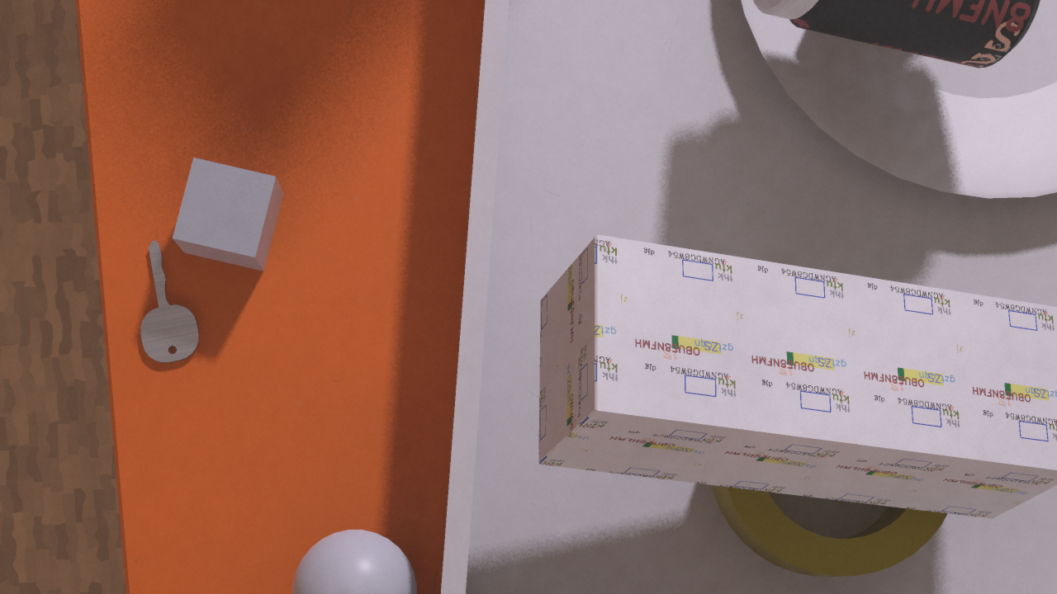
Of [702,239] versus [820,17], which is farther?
[702,239]

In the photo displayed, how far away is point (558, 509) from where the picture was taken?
35.97 inches

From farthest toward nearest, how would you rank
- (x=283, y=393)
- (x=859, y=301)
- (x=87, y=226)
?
1. (x=87, y=226)
2. (x=283, y=393)
3. (x=859, y=301)

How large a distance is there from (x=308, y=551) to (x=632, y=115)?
0.264 m

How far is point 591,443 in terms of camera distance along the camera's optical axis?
0.776 m

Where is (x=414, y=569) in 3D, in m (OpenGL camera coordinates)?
(-0.054, -0.129, -0.910)

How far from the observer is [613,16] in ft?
3.119

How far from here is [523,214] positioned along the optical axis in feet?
3.066

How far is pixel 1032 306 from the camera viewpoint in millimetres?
827

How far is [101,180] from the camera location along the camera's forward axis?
0.933 metres

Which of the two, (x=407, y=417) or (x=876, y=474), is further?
(x=407, y=417)

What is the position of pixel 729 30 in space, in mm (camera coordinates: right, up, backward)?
(99, 132, -951)

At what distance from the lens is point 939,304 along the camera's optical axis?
31.95 inches

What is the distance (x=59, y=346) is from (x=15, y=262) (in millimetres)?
78

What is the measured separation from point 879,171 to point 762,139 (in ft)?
0.195

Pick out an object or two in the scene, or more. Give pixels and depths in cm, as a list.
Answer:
- cube (228, 214): 89.3 cm

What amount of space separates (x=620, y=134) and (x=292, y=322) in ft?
0.604

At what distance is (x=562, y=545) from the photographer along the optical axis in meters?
0.911
